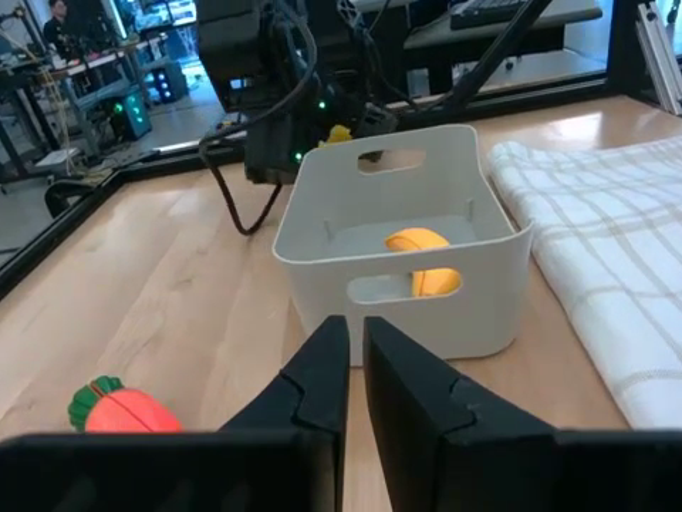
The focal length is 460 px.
the spot at pixel column 418, row 101 depth beyond the spot at pixel column 419, row 440	65.8 cm
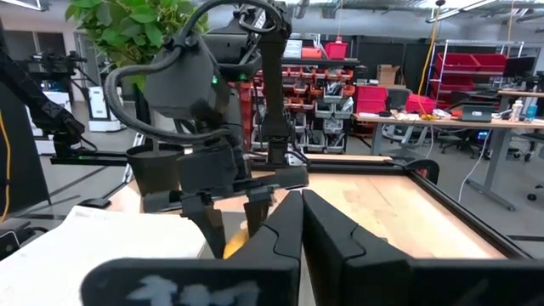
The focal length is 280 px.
the spot at pixel column 359, row 96 depth beyond the spot at pixel column 163, row 103	246.0 cm
